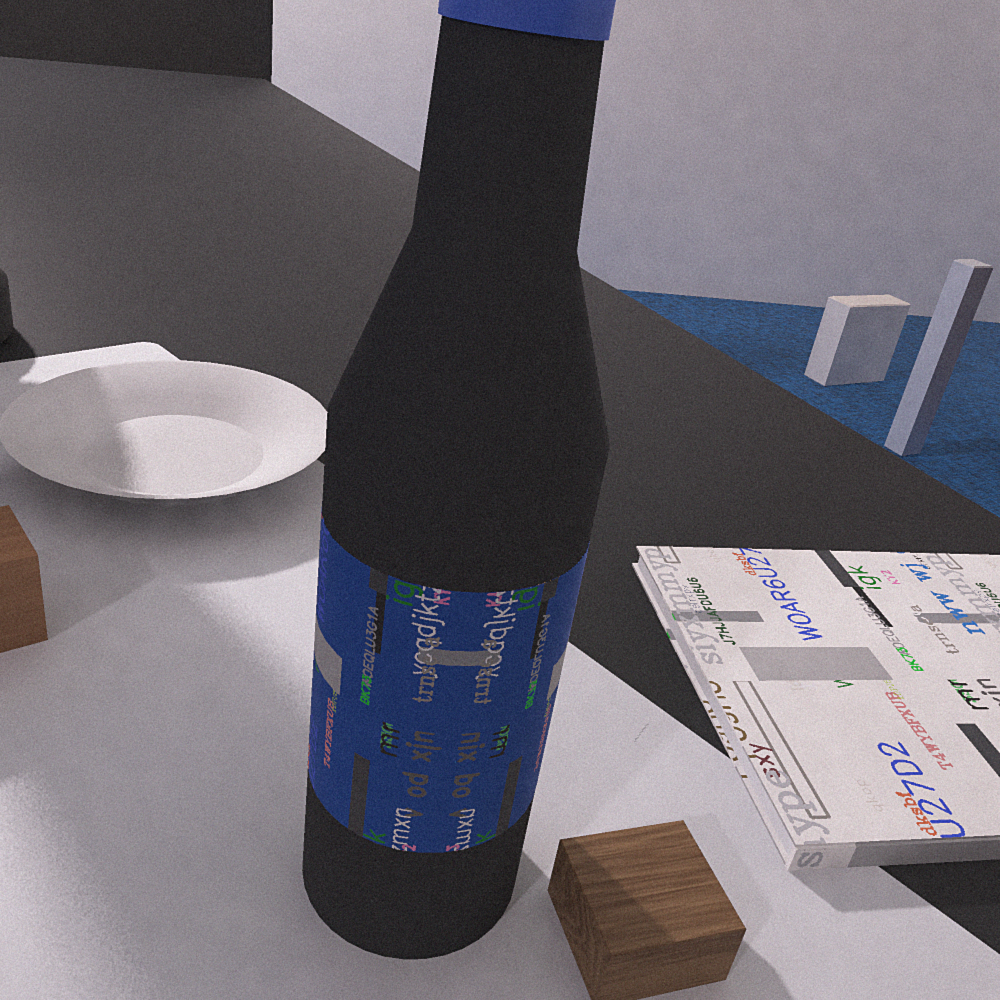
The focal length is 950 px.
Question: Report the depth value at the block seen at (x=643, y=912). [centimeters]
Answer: 24.0 centimetres

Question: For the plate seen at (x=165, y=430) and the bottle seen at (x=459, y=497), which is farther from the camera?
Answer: The plate

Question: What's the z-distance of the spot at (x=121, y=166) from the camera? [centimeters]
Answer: 93.6 centimetres

